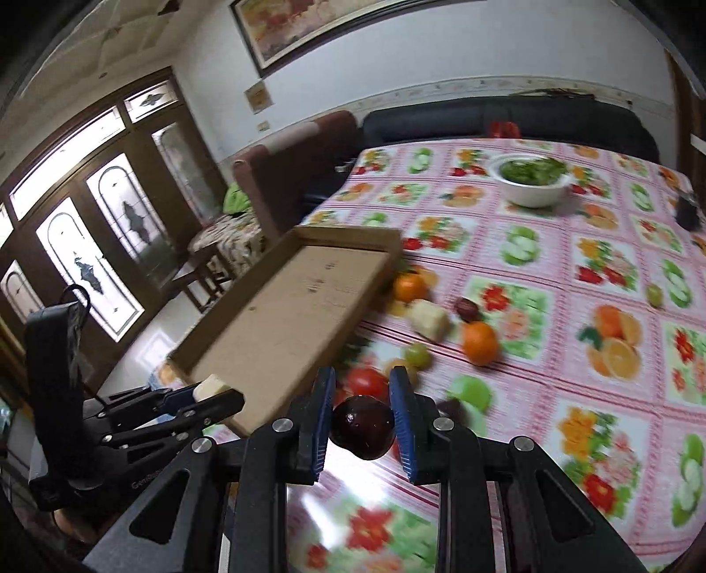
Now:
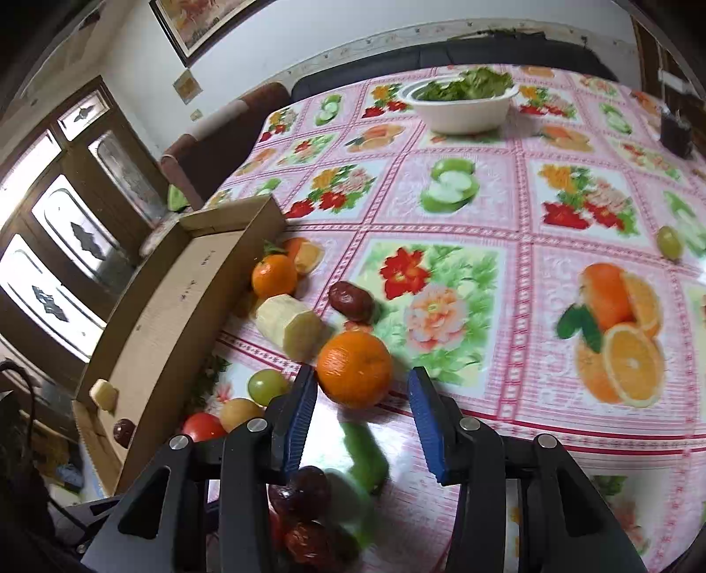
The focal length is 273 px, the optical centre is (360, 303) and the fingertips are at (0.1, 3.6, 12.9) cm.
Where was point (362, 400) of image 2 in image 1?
[484, 357]
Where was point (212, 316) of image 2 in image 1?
[361, 308]
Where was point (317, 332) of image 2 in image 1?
[446, 325]
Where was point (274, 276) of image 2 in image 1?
[415, 287]
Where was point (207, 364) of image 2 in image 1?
[349, 341]
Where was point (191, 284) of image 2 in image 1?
[318, 282]
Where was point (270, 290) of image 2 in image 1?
[412, 296]
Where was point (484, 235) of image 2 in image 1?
[539, 282]
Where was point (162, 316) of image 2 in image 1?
[285, 302]
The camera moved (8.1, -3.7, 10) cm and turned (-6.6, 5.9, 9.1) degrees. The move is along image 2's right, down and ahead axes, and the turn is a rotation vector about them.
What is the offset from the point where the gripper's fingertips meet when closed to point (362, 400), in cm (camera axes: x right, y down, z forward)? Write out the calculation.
In image 1: (484, 357)
Lens distortion: small
Corrected for the turn = (484, 357) rotated by (6.6, -5.9, -9.1) degrees = (454, 307)
Parallax in y = 307 - 400 = -93 px
Pixels from centre = 307 - 303 = 4 px
Depth = (focal length × move down - pixels from centre × move ahead) / parallax = (273 × (-3.7) - 4 × 10) / (-93) = (-1010.1 - 40) / (-93) = -1050.1 / (-93) = 11.3 cm
Right of the camera ≈ 0.1 cm
Down from the camera ≈ 4.2 cm
Offset = (right, down, depth) - fingertips = (0.1, 4.2, 11.3) - (0.1, 3.6, 12.9) = (0.0, 0.6, -1.6) cm
Between the fingers? yes
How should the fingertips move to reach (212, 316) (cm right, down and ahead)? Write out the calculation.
In image 1: (361, 308)
Lens distortion: too large to triangulate
Depth by eye ≈ 18.3 cm
Right of the camera ≈ -11.1 cm
Down from the camera ≈ 1.0 cm
Offset = (right, down, depth) - fingertips = (-11.1, 1.0, 18.3) - (0.1, 3.6, 12.9) = (-11.2, -2.6, 5.4) cm
Between the fingers? no
